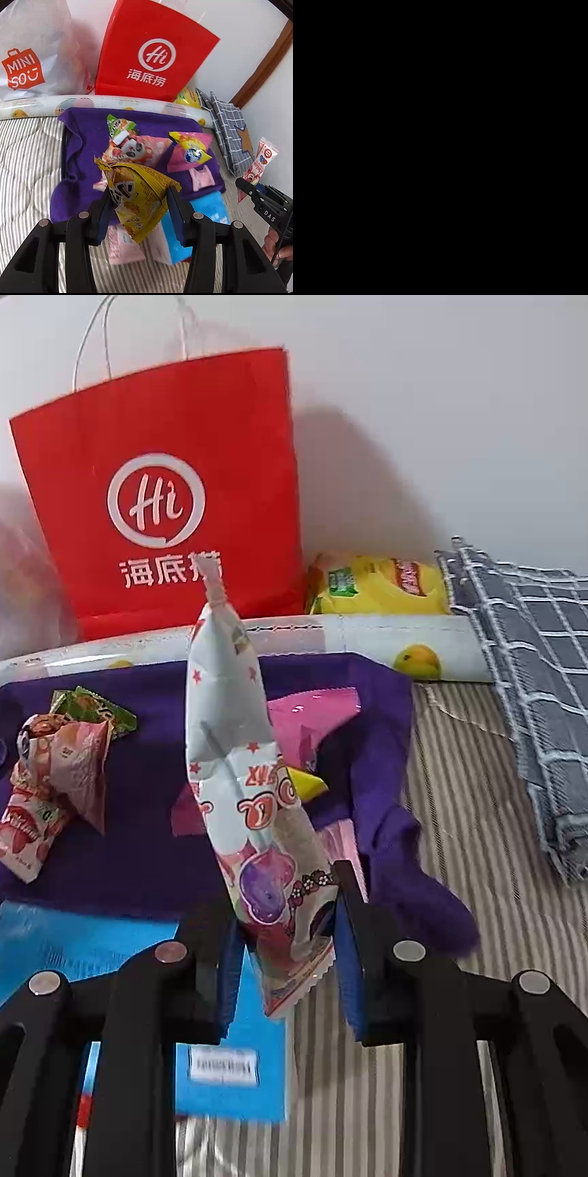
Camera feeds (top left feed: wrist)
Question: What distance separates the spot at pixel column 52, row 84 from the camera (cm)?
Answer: approximately 20.9 centimetres

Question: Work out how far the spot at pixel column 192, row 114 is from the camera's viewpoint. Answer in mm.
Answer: approximately 388 millimetres

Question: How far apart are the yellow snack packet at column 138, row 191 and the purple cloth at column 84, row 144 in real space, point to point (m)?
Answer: approximately 0.187 metres

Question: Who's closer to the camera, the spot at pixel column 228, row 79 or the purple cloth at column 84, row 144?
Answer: the purple cloth at column 84, row 144

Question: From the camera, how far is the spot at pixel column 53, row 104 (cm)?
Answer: approximately 22.1 centimetres

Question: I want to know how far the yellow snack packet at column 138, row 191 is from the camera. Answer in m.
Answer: approximately 0.095 metres

